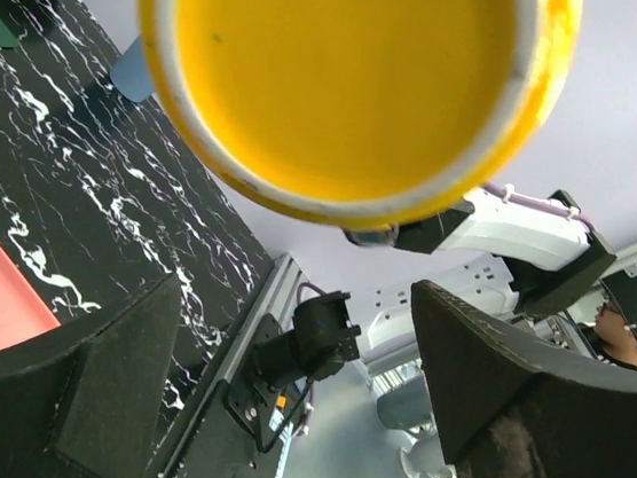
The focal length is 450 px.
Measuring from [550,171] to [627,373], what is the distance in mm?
762

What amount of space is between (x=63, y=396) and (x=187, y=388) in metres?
0.43

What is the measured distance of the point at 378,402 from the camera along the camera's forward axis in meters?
0.87

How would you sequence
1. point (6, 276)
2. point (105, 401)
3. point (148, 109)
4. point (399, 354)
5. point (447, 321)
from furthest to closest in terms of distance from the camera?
point (399, 354) > point (148, 109) > point (6, 276) > point (447, 321) > point (105, 401)

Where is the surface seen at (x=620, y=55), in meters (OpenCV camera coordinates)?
(0.452, -0.275, 0.674)

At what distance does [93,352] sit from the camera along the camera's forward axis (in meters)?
0.08

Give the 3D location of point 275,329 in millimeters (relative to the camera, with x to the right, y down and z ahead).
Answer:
(-65, 135, 670)

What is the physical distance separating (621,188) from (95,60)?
2.790 feet

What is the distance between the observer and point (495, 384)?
8.8 cm

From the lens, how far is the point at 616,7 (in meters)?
0.65

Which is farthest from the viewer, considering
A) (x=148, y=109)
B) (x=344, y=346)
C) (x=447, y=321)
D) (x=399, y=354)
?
(x=399, y=354)

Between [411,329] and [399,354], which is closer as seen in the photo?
[411,329]

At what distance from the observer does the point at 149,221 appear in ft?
1.80

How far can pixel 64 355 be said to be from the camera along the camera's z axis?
0.08 m

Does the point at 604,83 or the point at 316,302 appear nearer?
the point at 316,302

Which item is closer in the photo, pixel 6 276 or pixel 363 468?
pixel 6 276

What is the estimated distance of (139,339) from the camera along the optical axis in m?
0.10

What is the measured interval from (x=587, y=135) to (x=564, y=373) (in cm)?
77.9

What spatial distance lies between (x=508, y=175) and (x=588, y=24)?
0.806ft

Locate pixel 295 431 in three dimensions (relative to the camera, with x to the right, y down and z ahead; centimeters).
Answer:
(-3.1, 25.4, 59.0)

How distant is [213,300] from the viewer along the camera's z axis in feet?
1.92

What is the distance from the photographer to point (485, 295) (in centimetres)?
51.8

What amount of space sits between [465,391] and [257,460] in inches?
18.28
